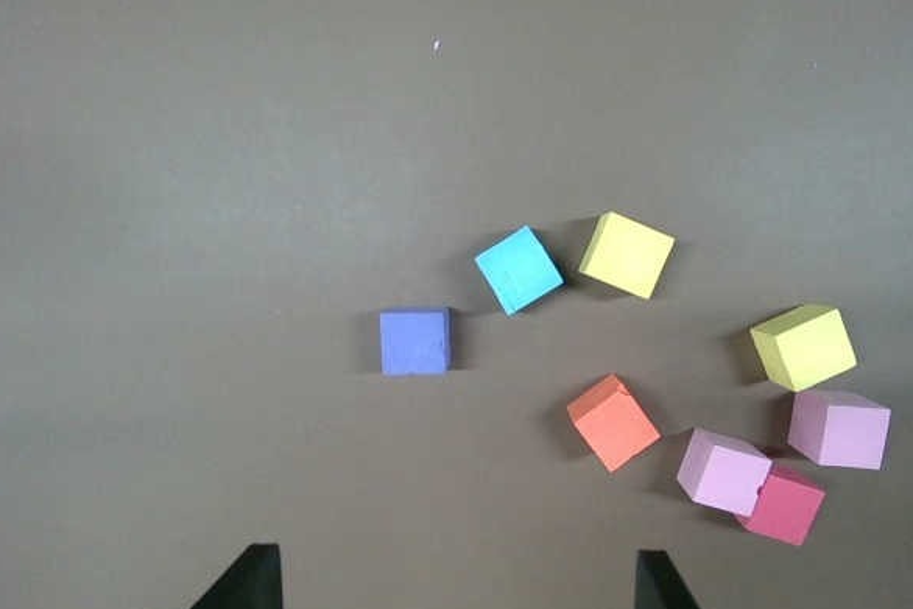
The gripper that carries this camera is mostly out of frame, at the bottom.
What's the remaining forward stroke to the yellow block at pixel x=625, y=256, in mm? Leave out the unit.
395
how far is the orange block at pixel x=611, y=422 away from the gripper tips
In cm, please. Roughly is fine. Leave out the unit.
42
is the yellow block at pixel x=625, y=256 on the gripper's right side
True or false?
True
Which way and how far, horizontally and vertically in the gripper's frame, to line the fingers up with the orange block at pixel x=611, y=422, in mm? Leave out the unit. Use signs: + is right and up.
117, -40
